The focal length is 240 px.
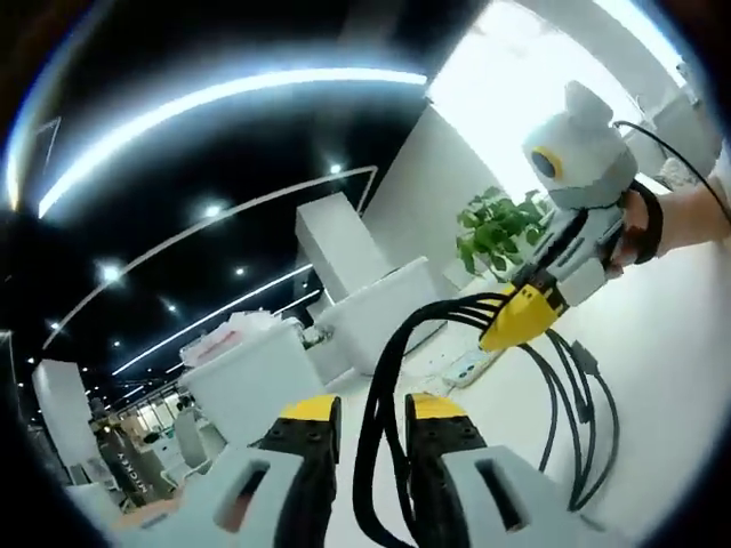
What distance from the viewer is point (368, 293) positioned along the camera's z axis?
0.70 m

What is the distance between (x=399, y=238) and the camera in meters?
4.21

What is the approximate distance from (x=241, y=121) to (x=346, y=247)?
6.609 feet

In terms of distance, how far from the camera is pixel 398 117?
263.7 cm

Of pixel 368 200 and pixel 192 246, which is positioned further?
pixel 368 200

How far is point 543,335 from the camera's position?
0.29m

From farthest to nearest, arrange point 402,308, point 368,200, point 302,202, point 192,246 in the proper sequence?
point 368,200 → point 302,202 → point 192,246 → point 402,308

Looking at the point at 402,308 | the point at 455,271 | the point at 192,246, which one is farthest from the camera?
the point at 192,246

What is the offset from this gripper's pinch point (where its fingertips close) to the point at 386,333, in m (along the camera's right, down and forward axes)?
(0.040, 0.116, 0.583)

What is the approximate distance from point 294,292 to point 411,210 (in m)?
3.34

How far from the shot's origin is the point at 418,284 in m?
0.78

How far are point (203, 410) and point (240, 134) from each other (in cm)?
237.2

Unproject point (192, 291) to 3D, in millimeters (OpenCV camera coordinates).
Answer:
(-3283, 242, 3455)

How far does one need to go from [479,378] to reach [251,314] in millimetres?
619

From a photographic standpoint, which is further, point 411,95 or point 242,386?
point 411,95

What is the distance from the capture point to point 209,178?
2.02 m

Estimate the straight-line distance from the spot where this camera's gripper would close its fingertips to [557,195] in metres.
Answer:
0.18

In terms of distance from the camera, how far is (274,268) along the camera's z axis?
15.345 feet

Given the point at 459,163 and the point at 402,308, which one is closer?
the point at 402,308

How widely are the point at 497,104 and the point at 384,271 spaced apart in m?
2.46

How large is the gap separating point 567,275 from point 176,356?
6.63 meters

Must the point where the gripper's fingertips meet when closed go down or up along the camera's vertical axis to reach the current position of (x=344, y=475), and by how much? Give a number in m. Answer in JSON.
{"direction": "down", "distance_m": 0.213}

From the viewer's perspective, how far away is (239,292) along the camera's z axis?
4536mm

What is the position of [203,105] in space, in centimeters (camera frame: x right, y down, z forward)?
(-144.5, -146.7, 124.9)

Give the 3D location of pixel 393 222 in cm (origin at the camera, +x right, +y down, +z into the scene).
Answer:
(34.1, -98.3, 413.6)

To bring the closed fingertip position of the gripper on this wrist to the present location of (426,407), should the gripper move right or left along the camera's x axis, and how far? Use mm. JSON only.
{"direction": "right", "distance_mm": 24}

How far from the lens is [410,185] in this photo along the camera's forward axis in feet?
11.15
